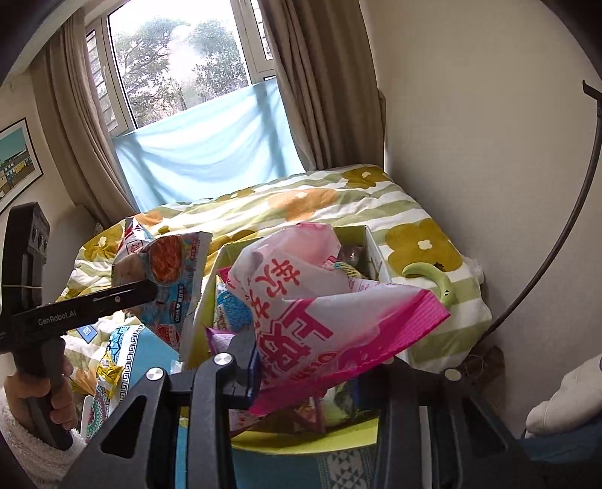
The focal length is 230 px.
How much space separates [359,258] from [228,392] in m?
0.327

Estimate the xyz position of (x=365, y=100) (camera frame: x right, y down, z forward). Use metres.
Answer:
(0.362, -0.886, 1.060)

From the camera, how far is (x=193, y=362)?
217 mm

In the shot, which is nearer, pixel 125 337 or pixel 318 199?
pixel 125 337

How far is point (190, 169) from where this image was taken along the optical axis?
1310mm

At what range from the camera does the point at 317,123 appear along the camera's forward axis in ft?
3.723

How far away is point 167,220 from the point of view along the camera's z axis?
3.504 ft

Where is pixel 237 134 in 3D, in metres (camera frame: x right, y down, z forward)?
(-0.392, -0.756, 1.242)

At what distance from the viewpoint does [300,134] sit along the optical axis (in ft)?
3.784

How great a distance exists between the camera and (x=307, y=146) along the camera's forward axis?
1.208 meters

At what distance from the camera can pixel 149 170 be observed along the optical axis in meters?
1.237

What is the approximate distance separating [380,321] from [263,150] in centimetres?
147.0

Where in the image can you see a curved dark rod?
(557, 244)

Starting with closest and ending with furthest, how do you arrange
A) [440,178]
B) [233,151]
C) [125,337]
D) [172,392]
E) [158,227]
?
[172,392] → [125,337] → [440,178] → [158,227] → [233,151]

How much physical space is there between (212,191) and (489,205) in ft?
4.965

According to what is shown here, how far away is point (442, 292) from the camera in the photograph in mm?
521

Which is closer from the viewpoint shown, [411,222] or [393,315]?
[393,315]

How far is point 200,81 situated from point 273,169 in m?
0.791
